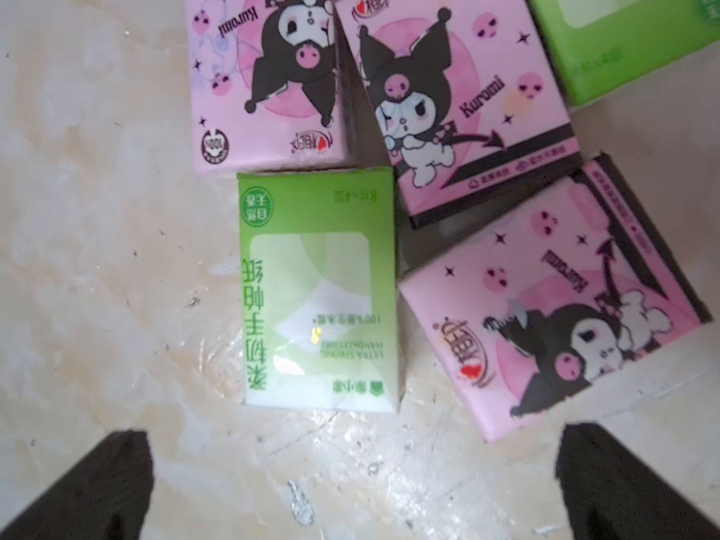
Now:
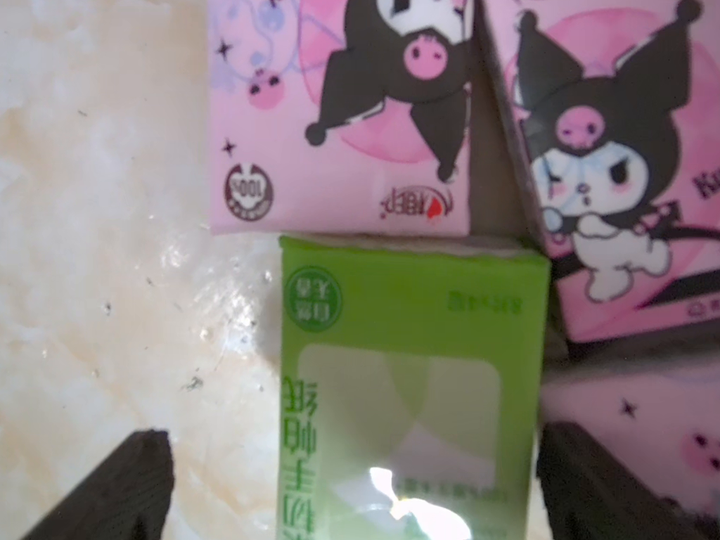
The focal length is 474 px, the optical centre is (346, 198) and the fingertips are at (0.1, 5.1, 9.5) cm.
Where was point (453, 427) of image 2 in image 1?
[344, 277]
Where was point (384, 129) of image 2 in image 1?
[288, 99]
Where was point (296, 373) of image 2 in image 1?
[249, 255]
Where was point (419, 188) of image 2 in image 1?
[311, 131]
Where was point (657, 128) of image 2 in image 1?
[437, 81]
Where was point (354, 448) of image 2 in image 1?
[287, 299]
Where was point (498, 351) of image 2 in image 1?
[366, 225]
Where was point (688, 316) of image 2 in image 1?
[470, 189]
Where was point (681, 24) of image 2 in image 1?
[441, 23]
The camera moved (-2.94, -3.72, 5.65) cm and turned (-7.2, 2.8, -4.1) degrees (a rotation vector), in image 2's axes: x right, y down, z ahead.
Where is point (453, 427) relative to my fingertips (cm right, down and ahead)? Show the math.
In image 1: (344, 277)
Lens distortion: small
With the camera's turn undone = (344, 277) rotated by (7.2, -2.8, 4.1) degrees = (318, 216)
Shift in y = 216 − 427 = -211 px
Pixels from centre = 216 − 198 = 18 px
Depth = (focal length × move down − pixels from centre × move ahead) ÷ shift = (474 × (-3.72) − 18 × 5.65) ÷ (-211) = (-1763.28 − 101.7) ÷ (-211) = -1864.98 ÷ (-211) = 8.8 cm
Right of the camera ≈ 2.0 cm
Down from the camera ≈ 4.0 cm
Offset = (right, down, depth) − fingertips = (2.0, 4.0, 8.8) − (0.1, 5.1, 9.5) = (1.9, -1.1, -0.7) cm
Between the fingers? maybe
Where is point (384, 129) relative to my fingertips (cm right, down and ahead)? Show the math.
In image 1: (288, 99)
Lens distortion: small
With the camera's turn undone = (288, 99) rotated by (7.2, -2.8, 4.1) degrees = (272, 29)
Shift in x = 272 − 384 = -112 px
Pixels from centre = 272 − 346 = -74 px
Depth = (focal length × move right − pixels from centre × move ahead) ÷ shift = (474 × (-2.94) − (-74) × 5.65) ÷ (-112) = (-1393.56 − (-418.1)) ÷ (-112) = -975.46 ÷ (-112) = 8.7 cm
Right of the camera = (x − centre x) × depth ÷ focal length = (384 − 346) × 8.7 ÷ 474 = 0.7 cm
Down from the camera = (y − centre y) × depth ÷ focal length = (129 − 198) × 8.7 ÷ 474 = -1.3 cm
Offset = (right, down, depth) − fingertips = (0.7, -1.3, 8.7) − (0.1, 5.1, 9.5) = (0.6, -6.4, -0.8) cm
Between the fingers? no
